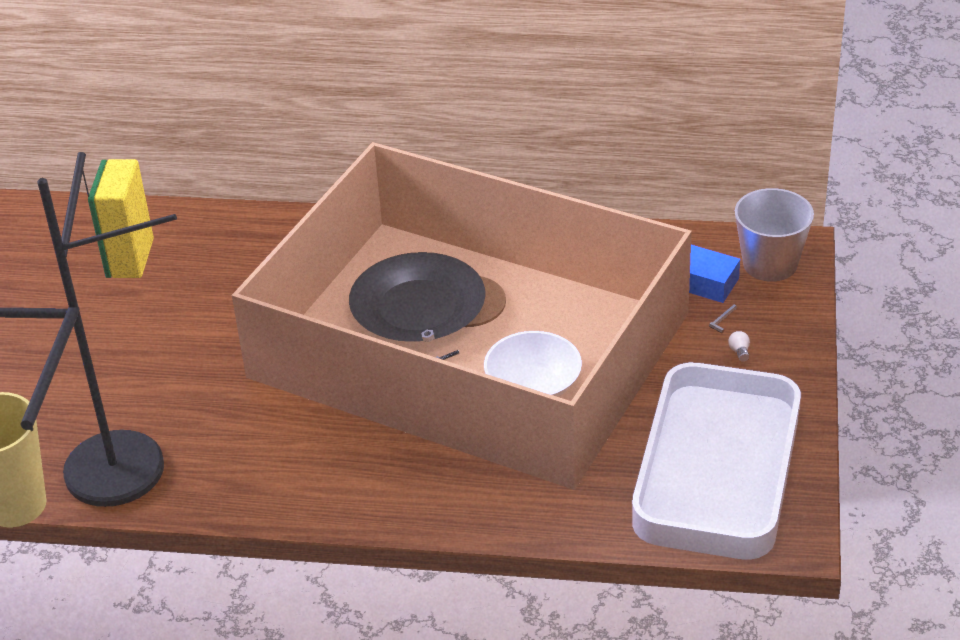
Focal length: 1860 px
Does the gap between the lens and the bowl at (535,361) exceed 1m?
Answer:
Yes.
How much distance separates the camera from the cup at (772,232)? (Unit: m) Roughly is fine.
Answer:
~2.2m.
Estimate the camera's range to the bulb at (740,344). (Unit: m) Roughly is fine.
Answer:
~2.0m.
